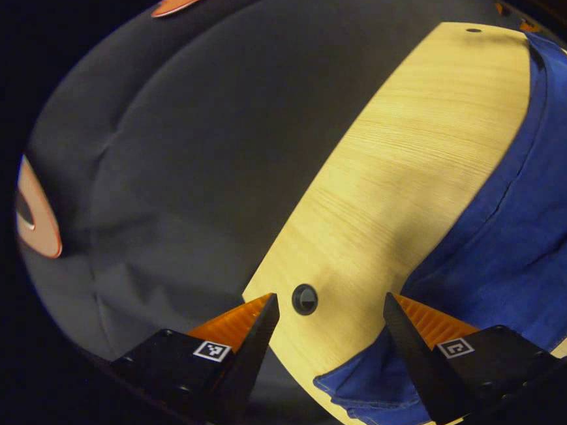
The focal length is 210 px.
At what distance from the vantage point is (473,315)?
0.365ft

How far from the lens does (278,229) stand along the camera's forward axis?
0.426 m

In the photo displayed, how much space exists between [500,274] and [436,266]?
0.075m

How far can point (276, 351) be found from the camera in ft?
0.987

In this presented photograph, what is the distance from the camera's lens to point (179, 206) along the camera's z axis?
30.5 cm

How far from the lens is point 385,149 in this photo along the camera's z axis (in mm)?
280

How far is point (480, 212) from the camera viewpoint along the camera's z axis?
14.2cm

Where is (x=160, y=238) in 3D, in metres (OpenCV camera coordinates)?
(-0.213, 0.048, 0.311)

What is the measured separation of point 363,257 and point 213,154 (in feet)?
0.884

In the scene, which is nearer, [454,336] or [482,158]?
[454,336]

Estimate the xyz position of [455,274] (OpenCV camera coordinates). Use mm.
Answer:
(167, 73, 147)

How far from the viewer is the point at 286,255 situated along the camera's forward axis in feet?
1.234

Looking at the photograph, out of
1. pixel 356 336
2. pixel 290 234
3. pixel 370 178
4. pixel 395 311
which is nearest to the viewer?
pixel 395 311

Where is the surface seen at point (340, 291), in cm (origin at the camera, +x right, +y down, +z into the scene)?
(7.2, 12.1, 25.6)

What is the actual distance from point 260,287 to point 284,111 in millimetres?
379

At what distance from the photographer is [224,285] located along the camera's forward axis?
0.431 metres

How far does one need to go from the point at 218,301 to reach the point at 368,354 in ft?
1.183

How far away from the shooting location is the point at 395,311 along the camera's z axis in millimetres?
107

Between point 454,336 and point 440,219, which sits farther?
point 440,219

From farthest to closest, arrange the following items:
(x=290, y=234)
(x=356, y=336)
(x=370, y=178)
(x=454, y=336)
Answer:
(x=290, y=234) → (x=370, y=178) → (x=356, y=336) → (x=454, y=336)

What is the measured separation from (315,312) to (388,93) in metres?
0.477

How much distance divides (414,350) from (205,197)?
1.100 ft

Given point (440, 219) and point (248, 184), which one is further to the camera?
point (248, 184)
